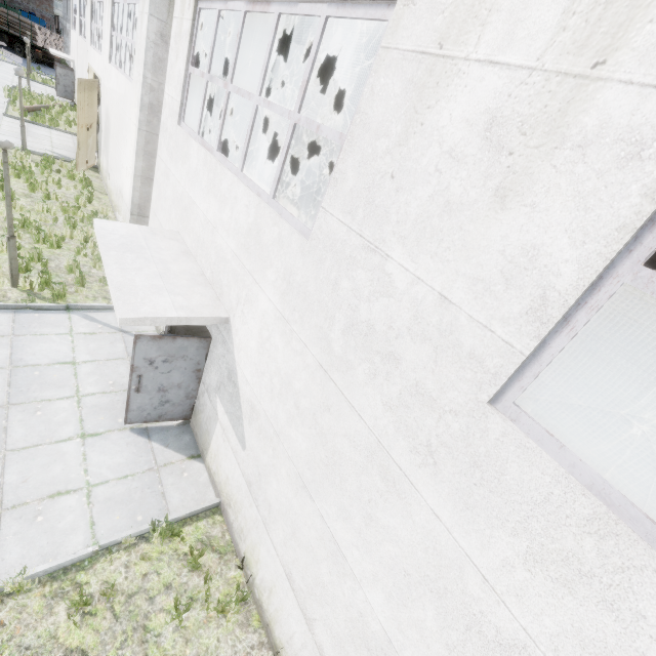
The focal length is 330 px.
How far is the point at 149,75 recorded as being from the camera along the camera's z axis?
923 cm

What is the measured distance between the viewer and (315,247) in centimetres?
351

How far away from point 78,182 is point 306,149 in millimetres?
11604

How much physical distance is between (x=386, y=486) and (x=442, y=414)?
912 mm

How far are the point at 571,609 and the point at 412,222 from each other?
103 inches

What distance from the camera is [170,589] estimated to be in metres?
4.61

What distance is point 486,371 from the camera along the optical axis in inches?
85.5

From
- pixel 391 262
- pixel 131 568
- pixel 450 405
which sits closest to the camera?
pixel 450 405

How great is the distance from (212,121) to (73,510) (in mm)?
8703

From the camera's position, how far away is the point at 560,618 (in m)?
1.89

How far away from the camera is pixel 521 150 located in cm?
198

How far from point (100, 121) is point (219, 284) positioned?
16554 mm

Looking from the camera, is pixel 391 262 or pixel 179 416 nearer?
pixel 391 262

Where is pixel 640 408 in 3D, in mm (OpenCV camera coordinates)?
(12831, 3308, 13484)

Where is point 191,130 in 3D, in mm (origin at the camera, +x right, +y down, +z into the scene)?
(-2707, -3903, 6488)

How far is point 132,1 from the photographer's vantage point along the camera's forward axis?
1009cm

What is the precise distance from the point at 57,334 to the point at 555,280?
367 inches

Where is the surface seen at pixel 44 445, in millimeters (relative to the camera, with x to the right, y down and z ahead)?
(-4759, 1971, 5508)

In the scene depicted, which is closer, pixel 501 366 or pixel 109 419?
pixel 501 366

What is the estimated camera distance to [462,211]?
226cm

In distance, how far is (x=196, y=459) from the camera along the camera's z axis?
6305 mm

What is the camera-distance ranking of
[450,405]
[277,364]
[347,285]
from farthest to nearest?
[277,364], [347,285], [450,405]

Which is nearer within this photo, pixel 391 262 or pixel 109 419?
pixel 391 262
